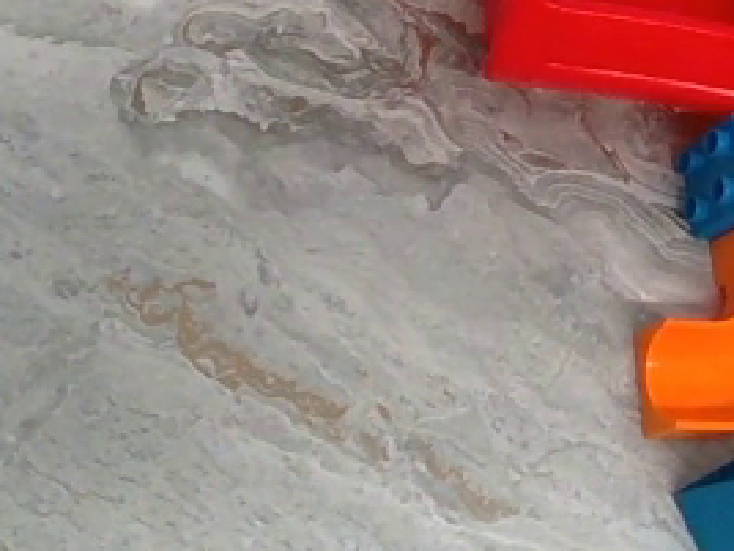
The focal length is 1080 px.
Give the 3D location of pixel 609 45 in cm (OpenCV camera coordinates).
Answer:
(7.2, -6.8, 30.8)

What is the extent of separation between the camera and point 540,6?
0.978 ft

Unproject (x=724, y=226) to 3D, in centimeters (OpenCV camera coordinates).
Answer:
(11.2, -1.5, 33.1)

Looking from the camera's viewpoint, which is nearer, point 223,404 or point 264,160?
point 223,404

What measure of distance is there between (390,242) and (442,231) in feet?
0.06

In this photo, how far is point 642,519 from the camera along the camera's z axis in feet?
1.02

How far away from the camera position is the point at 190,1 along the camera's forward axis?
0.32 metres

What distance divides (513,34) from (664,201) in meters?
0.08

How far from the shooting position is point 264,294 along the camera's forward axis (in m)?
0.30

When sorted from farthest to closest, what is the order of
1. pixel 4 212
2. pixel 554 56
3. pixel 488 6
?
1. pixel 488 6
2. pixel 554 56
3. pixel 4 212

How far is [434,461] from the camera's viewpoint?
30.0 centimetres

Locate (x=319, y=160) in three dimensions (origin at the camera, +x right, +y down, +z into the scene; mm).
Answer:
(-14, -34, 317)

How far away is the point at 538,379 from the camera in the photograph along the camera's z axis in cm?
31.6

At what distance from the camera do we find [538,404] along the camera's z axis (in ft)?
1.03

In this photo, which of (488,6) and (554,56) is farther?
(488,6)

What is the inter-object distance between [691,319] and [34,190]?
0.652 ft

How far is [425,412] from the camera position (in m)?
0.30

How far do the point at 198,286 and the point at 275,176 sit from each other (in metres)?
0.04

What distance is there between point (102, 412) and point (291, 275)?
0.202 feet

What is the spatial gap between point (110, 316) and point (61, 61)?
7.5 cm

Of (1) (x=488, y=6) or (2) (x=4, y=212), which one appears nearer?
(2) (x=4, y=212)

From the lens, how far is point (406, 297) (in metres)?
0.31

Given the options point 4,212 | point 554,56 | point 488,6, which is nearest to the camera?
point 4,212
